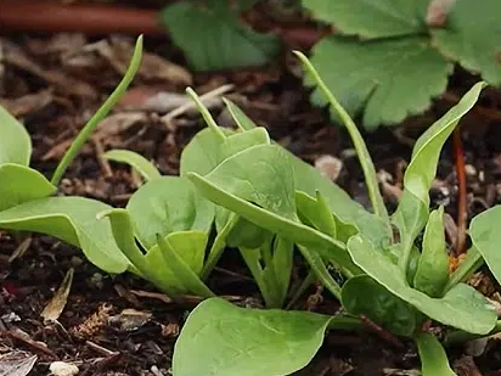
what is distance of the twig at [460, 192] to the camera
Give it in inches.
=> Roughly 29.5 inches
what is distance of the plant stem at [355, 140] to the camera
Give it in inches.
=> Roughly 27.0 inches
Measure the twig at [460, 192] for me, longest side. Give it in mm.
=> Roughly 50 millimeters
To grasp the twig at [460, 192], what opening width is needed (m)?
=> Roughly 0.003 meters
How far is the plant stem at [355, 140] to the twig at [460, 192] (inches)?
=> Roughly 3.0 inches
